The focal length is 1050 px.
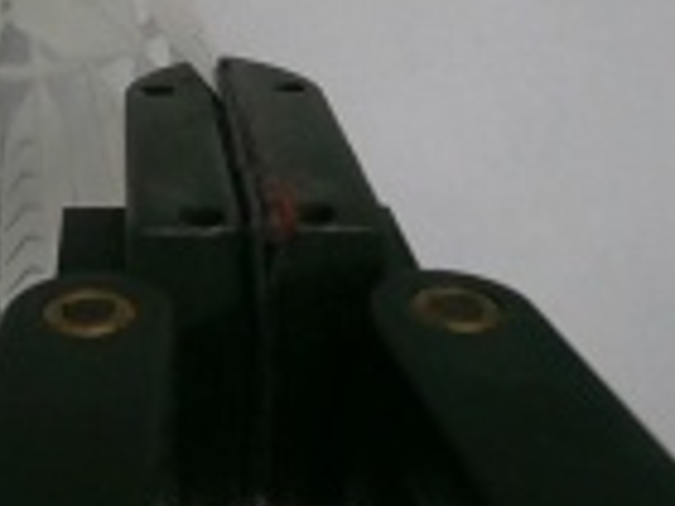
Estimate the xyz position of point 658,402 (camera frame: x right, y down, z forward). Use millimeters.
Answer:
(51, 24, 183)

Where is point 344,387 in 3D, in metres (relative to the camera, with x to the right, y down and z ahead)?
(0.000, 0.011, 0.089)

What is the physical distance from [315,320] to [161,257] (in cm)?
1.4

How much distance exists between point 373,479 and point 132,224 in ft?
0.094

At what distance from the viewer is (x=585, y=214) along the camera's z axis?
182 mm

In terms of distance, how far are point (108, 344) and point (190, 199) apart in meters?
0.022

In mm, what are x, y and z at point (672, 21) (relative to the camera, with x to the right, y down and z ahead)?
(57, -41, 194)

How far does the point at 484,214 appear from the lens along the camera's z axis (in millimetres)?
175

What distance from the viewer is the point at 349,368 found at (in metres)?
0.087

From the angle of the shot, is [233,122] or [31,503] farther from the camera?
[233,122]

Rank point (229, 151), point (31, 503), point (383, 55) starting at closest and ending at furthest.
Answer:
1. point (31, 503)
2. point (229, 151)
3. point (383, 55)

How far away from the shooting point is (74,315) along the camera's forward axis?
7.8cm

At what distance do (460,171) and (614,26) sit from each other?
0.134 ft

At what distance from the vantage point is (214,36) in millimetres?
160

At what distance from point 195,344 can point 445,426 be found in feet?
0.088

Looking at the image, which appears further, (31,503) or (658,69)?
(658,69)

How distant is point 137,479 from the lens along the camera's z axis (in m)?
0.062

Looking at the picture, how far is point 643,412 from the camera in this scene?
182 millimetres

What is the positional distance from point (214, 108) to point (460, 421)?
5.7cm

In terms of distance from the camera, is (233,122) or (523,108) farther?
(523,108)

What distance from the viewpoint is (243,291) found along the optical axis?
3.50 inches

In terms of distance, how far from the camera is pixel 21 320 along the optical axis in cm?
7.6

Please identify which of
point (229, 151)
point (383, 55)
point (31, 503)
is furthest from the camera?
point (383, 55)
